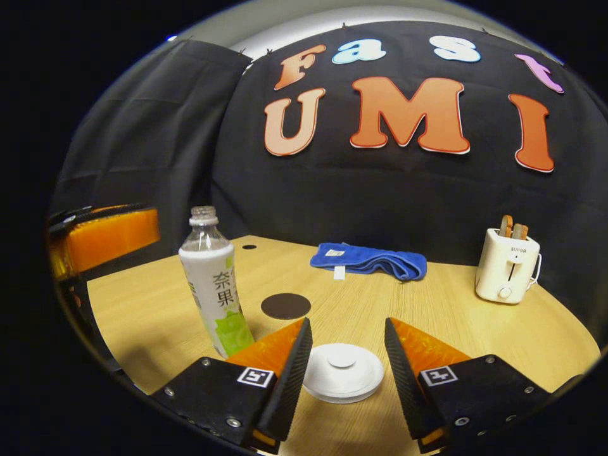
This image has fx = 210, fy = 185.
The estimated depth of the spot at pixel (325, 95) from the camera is 0.588 meters.
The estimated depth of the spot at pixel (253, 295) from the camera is 0.396 meters.
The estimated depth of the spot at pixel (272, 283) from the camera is 0.454 meters.
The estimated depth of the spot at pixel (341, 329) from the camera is 0.276 meters.
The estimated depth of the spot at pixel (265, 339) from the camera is 0.114 meters.
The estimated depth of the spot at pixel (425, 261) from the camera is 0.501 meters.
